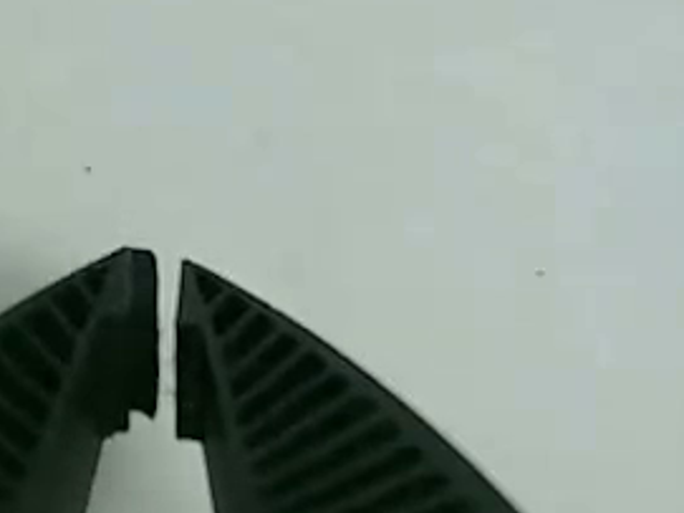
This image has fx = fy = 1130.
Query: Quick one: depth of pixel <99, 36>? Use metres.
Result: 0.142 m
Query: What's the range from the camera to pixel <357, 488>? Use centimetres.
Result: 9.4 cm
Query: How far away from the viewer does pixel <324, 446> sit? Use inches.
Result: 3.9 in
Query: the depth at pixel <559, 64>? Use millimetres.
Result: 158 mm
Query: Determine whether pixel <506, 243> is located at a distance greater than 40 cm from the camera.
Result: no
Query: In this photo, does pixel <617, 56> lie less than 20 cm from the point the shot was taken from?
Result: yes
